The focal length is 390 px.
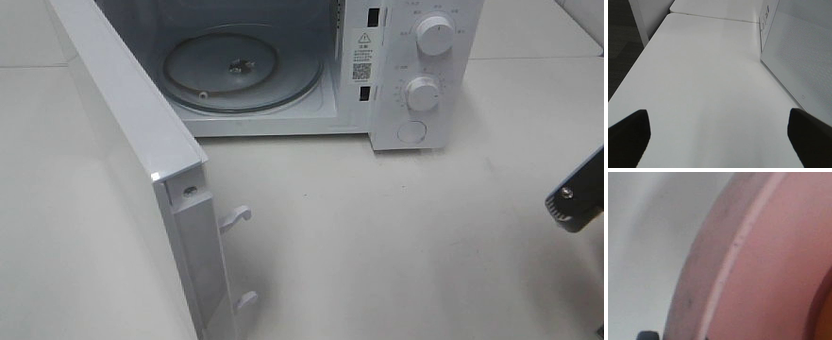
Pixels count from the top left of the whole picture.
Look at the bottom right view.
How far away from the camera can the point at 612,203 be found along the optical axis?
197mm

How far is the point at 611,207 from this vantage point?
0.197 meters

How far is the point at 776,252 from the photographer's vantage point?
0.140 m

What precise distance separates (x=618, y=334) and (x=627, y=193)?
0.078 meters

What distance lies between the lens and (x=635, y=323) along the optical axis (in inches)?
8.58

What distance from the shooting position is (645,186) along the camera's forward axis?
0.681ft

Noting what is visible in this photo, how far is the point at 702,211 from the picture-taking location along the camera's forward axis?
0.230 m

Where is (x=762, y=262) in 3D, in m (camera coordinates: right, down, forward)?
(0.014, 0.002, 0.137)

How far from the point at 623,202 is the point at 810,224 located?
100 mm

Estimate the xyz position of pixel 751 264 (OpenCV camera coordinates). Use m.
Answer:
(0.010, 0.003, 0.134)

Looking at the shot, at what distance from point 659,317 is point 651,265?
0.033 metres

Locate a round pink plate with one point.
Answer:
[771,242]

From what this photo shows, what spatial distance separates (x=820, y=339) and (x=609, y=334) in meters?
0.110

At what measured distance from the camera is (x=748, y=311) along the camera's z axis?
0.452 ft

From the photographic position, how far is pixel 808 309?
159mm
